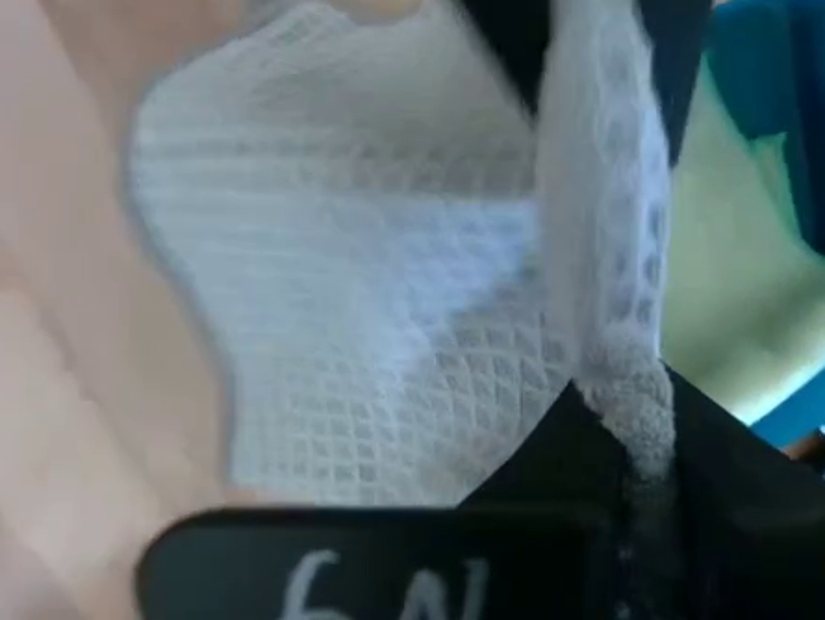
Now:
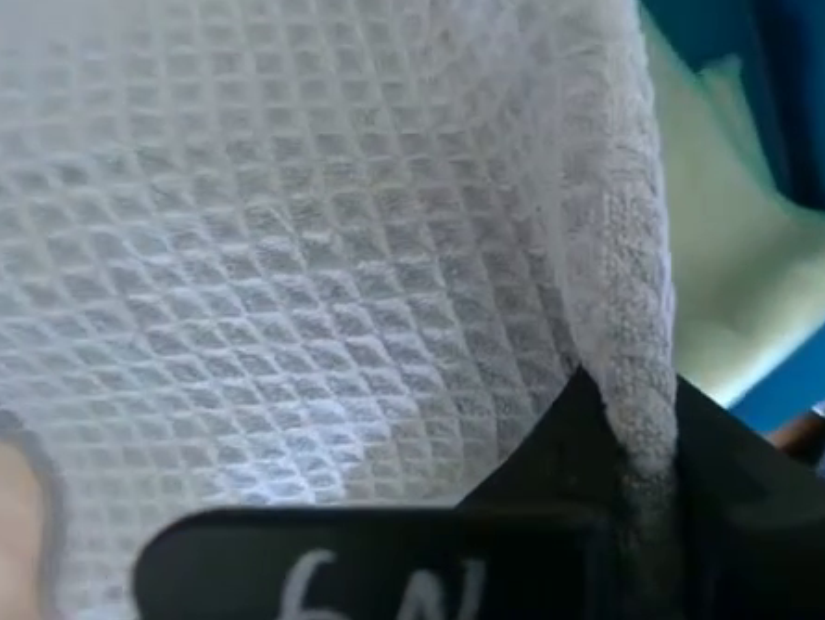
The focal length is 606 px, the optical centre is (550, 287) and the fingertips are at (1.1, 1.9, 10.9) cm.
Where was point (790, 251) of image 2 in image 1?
[814, 291]
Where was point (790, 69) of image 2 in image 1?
[824, 146]
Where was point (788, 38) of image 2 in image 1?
out of view
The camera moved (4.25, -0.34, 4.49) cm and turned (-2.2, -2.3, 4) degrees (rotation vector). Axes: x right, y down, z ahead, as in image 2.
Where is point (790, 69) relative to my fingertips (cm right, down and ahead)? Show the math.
Match in image 1: (824, 146)
Lens distortion: small
Without the rotation = (824, 146) rotated by (2.2, 2.3, -4) degrees = (845, 98)
Parallax in x = 845 − 790 = 55 px
Pixels from centre = 845 − 550 = 295 px
Depth = (focal length × move right − pixels from centre × move ahead) ÷ parallax = (606 × 4.25 − 295 × 4.49) ÷ 55 = (2575.5 − 1324.55) ÷ 55 = 1250.95 ÷ 55 = 22.7 cm
Right of the camera = (x − centre x) × depth ÷ focal length = (790 − 550) × 22.7 ÷ 606 = 9.0 cm
Down from the camera = (y − centre y) × depth ÷ focal length = (69 − 287) × 22.7 ÷ 606 = -8.2 cm
Offset = (right, down, depth) − fingertips = (9.0, -8.2, 22.7) − (1.1, 1.9, 10.9) = (7.9, -10.1, 11.8) cm
Would the fingertips close on that exact spot? no
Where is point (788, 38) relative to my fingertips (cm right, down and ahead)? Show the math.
Match in image 1: out of view, so can't triangulate
Depth by eye ≈ 22.6 cm
Right of the camera ≈ 9.0 cm
Down from the camera ≈ -9.4 cm
Offset = (right, down, depth) − fingertips = (9.0, -9.4, 22.6) − (1.1, 1.9, 10.9) = (7.9, -11.3, 11.7) cm
Would the fingertips close on that exact spot? no
